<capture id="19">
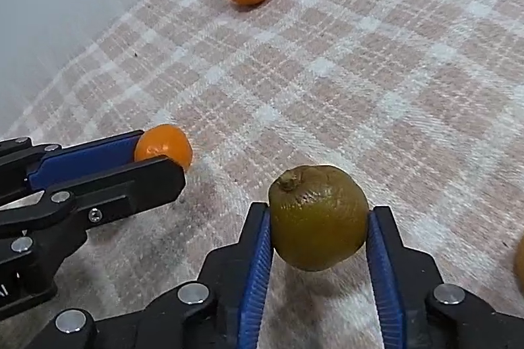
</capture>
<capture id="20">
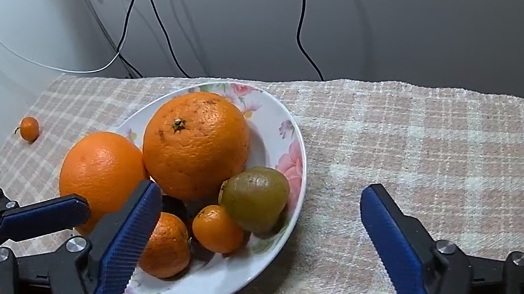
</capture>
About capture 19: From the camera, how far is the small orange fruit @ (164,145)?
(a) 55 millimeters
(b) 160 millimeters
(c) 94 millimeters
b
